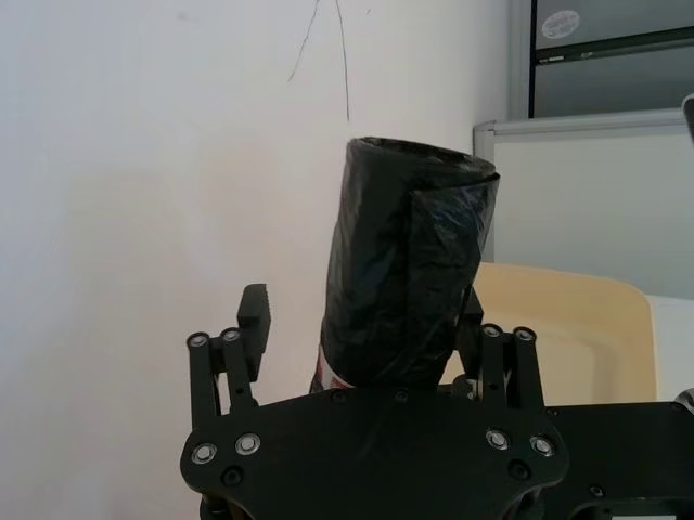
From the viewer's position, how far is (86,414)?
20.2 centimetres

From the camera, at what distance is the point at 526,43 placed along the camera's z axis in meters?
0.773

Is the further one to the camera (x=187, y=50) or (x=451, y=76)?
(x=451, y=76)

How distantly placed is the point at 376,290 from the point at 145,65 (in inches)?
7.35

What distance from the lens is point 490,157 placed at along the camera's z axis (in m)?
0.660

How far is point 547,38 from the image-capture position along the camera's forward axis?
0.765m

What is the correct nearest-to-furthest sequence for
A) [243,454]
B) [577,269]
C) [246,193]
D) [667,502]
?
[243,454] < [667,502] < [246,193] < [577,269]

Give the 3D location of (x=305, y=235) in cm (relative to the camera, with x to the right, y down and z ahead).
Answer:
(-3.5, -2.2, 36.6)

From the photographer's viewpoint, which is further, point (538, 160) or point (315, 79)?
point (538, 160)

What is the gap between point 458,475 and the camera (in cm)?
9.5

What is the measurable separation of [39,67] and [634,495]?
269 mm

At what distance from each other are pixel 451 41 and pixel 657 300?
465 millimetres

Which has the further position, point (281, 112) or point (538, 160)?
point (538, 160)

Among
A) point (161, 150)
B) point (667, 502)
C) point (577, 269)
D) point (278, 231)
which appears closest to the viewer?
point (667, 502)

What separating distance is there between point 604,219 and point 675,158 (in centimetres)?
11.4

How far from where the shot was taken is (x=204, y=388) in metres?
0.137

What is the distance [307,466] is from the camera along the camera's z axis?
9.9 cm

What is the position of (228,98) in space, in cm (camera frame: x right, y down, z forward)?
(-7.5, -10.4, 27.0)

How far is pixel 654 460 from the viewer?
0.138 meters

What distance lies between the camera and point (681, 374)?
1.521 ft

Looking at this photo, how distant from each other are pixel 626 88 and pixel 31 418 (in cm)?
93.8

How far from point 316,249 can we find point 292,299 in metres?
0.054

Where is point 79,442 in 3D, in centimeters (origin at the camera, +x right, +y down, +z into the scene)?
(-12.6, 8.6, 20.0)
